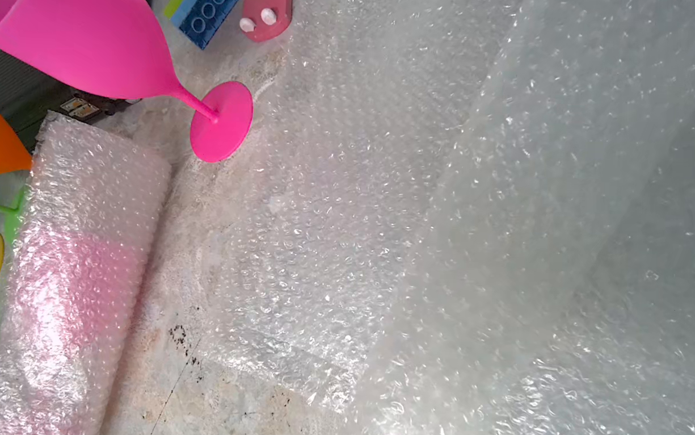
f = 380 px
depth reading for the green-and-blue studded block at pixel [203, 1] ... 38.5 centimeters
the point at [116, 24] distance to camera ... 24.8 centimeters
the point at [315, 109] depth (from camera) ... 31.4 centimeters
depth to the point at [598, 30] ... 24.2 centimeters
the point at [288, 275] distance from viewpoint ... 27.9 centimeters
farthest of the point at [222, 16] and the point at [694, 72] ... The point at [222, 16]
